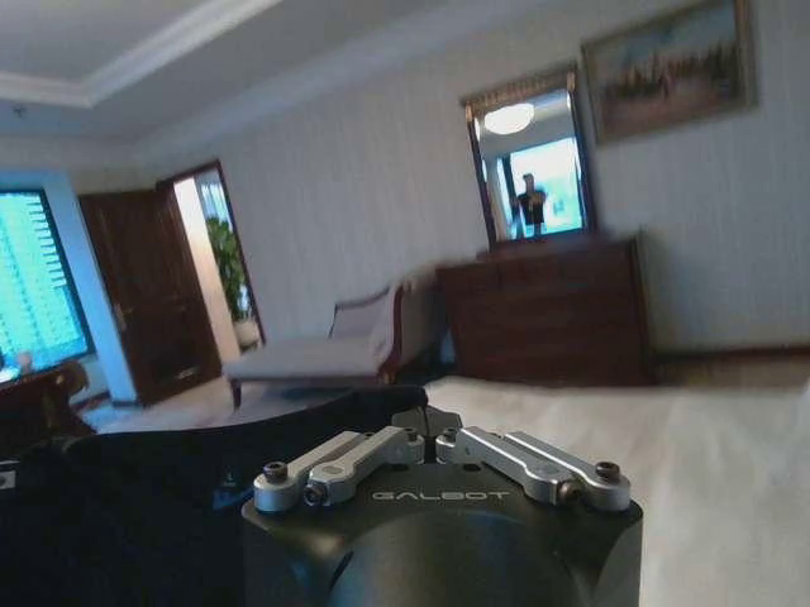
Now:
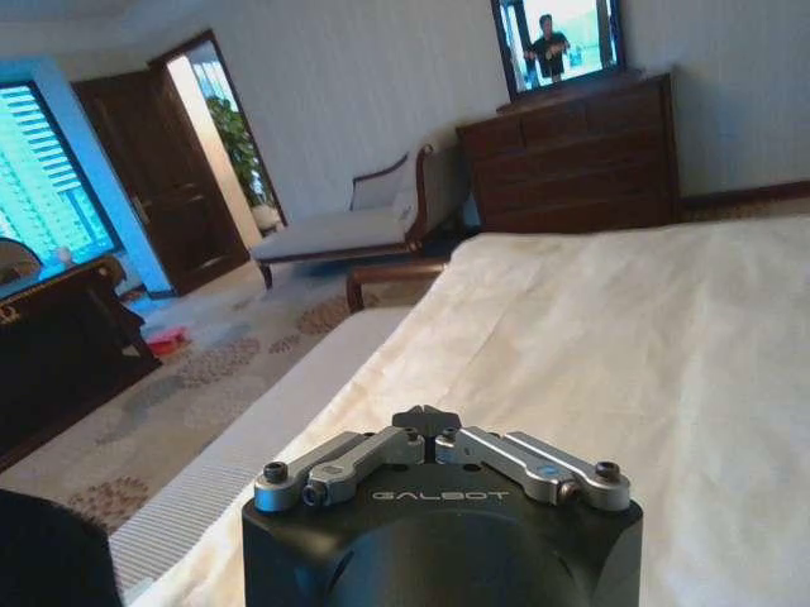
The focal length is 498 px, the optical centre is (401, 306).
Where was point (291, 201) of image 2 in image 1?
[273, 321]
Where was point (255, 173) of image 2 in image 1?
[242, 290]
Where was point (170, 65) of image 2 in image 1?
[177, 185]
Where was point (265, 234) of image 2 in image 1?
[244, 350]
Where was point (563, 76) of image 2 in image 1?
[543, 230]
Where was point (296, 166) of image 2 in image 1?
[282, 288]
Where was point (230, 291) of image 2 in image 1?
[197, 407]
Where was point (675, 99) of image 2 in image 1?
[643, 259]
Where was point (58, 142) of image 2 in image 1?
[53, 245]
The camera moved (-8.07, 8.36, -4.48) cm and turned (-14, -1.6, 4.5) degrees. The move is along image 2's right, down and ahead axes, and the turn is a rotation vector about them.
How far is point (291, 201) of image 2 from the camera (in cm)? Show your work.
In image 1: (273, 321)
Lens distortion: small
Corrected for the turn = (273, 321) rotated by (14, 1.6, -4.5) degrees = (282, 208)
Disparity in x = 282 - 291 = -9 px, too small to triangulate
Depth ≈ 461.2 cm
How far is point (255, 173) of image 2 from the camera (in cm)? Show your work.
In image 1: (242, 290)
Lens distortion: small
Corrected for the turn = (242, 290) rotated by (14, 1.6, -4.5) degrees = (246, 178)
Disparity in x = 246 - 255 = -9 px, too small to triangulate
Depth ≈ 562.4 cm
